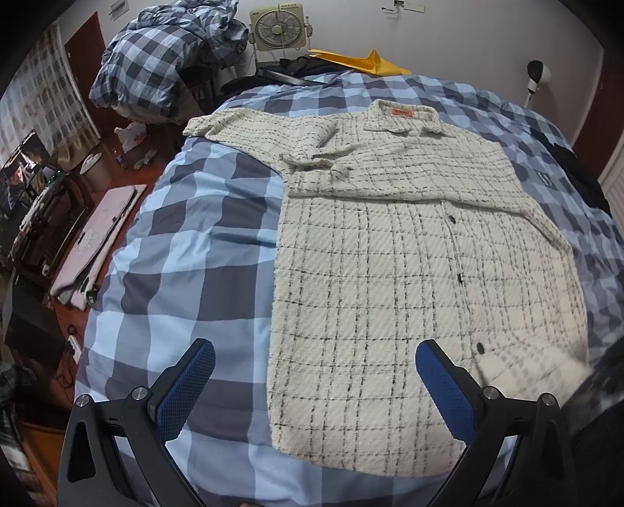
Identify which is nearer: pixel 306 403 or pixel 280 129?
pixel 306 403

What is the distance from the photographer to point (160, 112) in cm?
87.5

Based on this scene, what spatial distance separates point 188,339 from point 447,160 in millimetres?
555

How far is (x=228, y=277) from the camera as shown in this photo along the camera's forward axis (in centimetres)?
30.8

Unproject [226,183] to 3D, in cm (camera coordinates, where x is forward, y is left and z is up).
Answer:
(39.6, 16.2, 15.5)

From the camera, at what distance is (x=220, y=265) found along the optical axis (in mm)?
317

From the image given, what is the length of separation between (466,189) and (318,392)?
40.8 cm

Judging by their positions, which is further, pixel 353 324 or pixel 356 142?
pixel 356 142

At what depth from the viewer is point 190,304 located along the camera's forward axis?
0.290 metres

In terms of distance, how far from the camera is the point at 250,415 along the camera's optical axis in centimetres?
22.1

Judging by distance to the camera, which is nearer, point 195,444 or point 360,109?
point 195,444

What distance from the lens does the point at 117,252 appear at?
35.1 cm

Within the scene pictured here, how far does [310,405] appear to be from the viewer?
0.225 metres

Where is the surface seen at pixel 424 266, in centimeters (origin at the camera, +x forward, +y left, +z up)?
(29.6, -14.2, 0.4)

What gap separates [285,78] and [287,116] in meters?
0.326

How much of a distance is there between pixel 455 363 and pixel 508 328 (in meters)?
0.106

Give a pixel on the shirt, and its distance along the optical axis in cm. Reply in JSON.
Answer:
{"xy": [409, 250], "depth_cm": 30.8}

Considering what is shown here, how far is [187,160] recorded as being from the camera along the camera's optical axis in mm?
462
